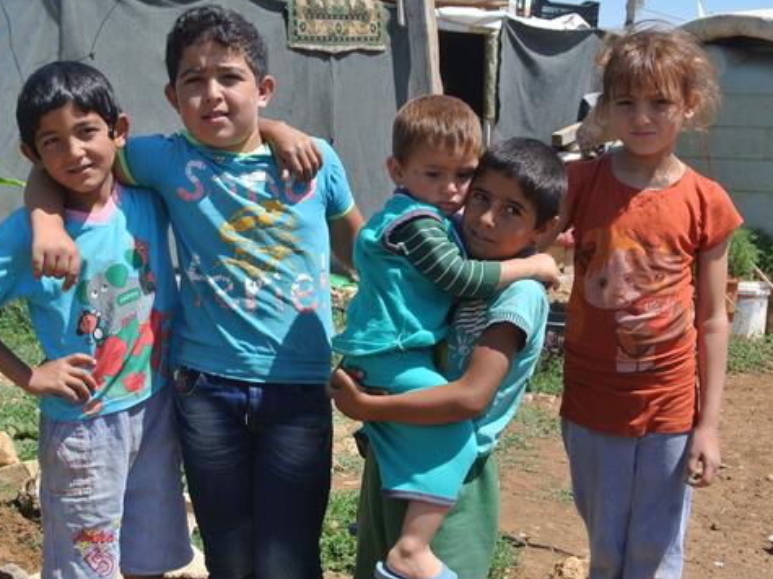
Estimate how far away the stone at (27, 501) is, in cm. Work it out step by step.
Endpoints: (29, 478), (32, 519)
Real size ≈ 14.2 cm
Size in the image = sqrt((32 - 29)^2 + (519 - 478)^2) = 41 px
Focal length ≈ 1110 px
Depth = focal length * real size / size in the image = 1110 * 14.2 / 41 = 384.4 cm
